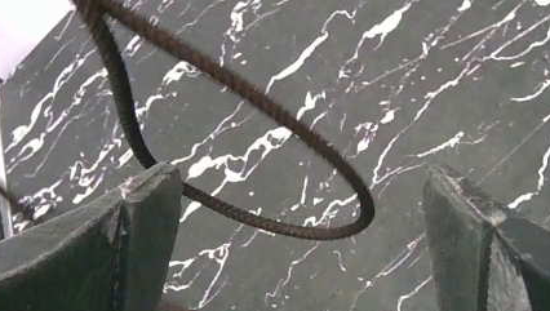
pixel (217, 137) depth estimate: 40.8 centimeters
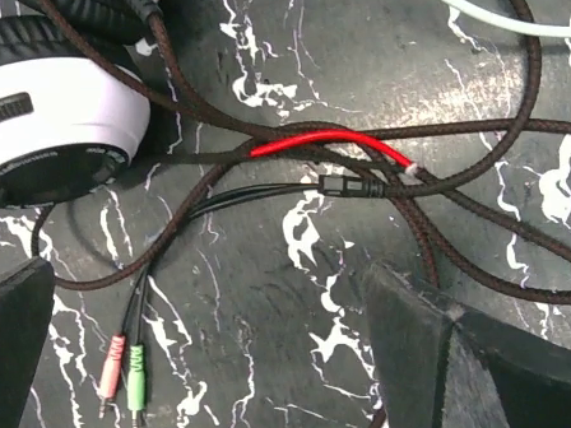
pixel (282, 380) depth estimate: 26.8 centimeters
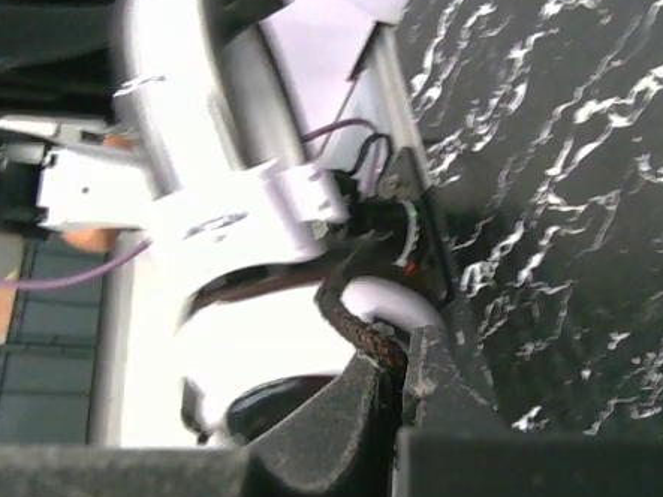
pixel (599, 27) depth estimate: 43.0 centimeters
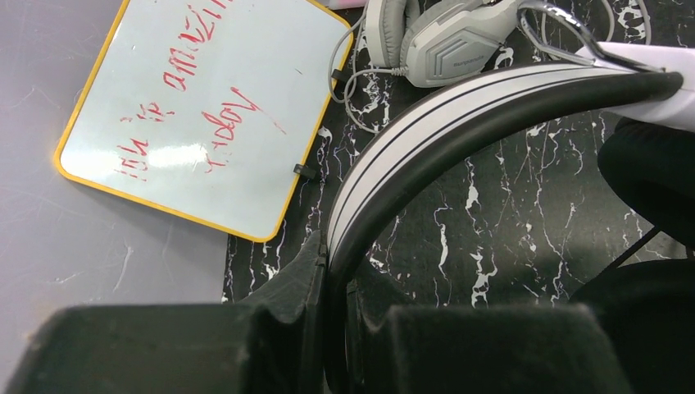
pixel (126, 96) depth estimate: 42.3 centimeters
